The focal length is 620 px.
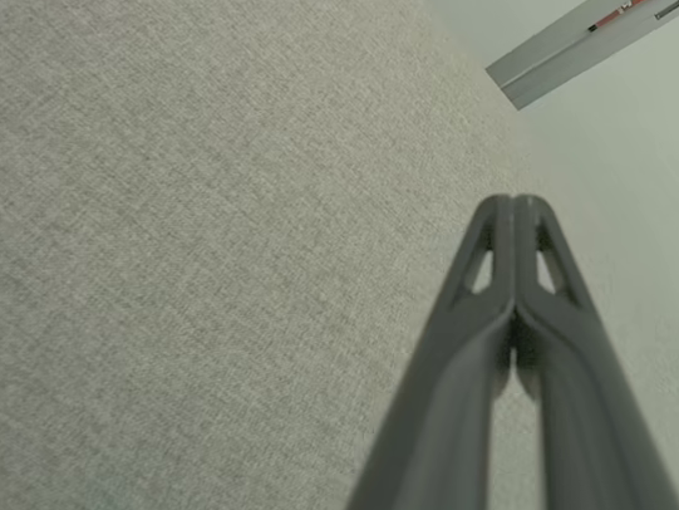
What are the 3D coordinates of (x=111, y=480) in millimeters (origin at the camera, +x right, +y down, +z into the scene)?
(-56, 57, 180)

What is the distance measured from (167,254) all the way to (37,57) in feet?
0.235

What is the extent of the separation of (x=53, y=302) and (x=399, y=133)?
0.182 metres

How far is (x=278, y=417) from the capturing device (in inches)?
8.39

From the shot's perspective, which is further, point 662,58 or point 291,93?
point 662,58

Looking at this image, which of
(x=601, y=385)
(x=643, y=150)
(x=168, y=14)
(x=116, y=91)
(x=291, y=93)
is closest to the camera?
(x=601, y=385)

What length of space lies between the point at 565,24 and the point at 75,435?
27.24 inches

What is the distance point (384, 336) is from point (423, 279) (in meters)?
0.040

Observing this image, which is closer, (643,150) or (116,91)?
(116,91)

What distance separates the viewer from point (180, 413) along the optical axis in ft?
0.640

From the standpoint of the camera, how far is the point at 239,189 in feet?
0.767

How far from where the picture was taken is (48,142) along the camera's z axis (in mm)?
198

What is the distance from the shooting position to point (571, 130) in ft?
2.557

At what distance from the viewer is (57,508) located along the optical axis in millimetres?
172

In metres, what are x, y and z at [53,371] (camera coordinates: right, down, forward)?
(-0.071, 0.029, 0.180)

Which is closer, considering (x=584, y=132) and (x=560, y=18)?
(x=560, y=18)

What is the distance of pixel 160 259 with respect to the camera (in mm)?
206

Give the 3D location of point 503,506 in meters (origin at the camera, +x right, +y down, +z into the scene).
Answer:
(0.068, 0.105, 0.258)

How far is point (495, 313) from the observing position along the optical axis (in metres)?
0.076

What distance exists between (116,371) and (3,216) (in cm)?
5.0

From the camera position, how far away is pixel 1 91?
0.195m

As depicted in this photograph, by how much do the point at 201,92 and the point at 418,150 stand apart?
0.396 ft

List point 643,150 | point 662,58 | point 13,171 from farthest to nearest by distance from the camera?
point 643,150 > point 662,58 > point 13,171
